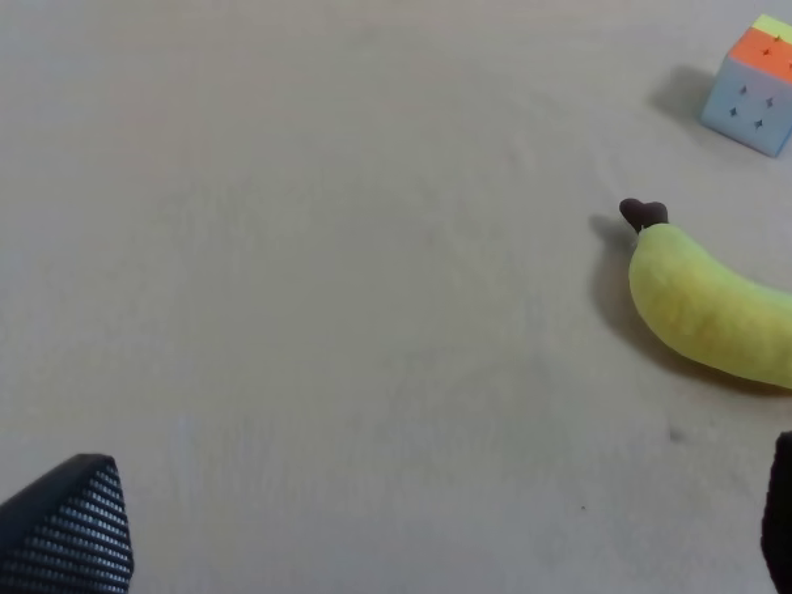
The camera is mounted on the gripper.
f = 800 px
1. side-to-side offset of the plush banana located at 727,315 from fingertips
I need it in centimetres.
right 14.7 centimetres
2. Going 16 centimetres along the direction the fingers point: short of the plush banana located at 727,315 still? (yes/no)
yes
